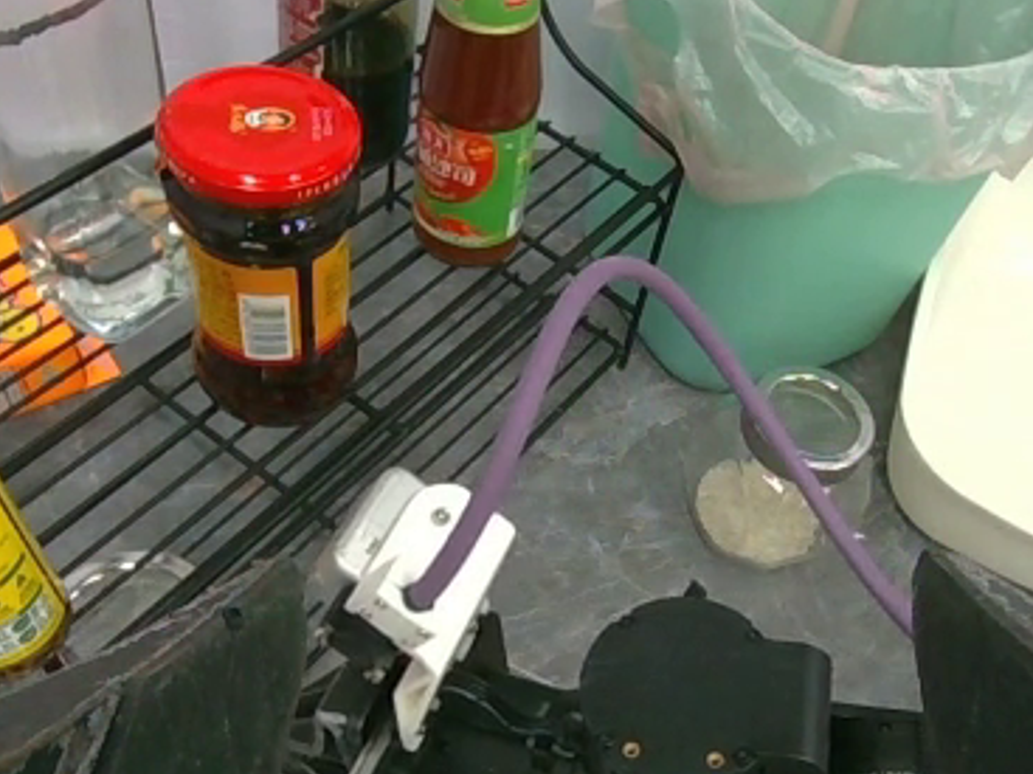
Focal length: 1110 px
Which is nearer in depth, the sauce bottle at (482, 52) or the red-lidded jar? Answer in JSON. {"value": "red-lidded jar"}
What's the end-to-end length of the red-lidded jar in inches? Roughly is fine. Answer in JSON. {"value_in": 6}
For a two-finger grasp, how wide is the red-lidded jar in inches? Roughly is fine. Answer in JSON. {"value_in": 2}
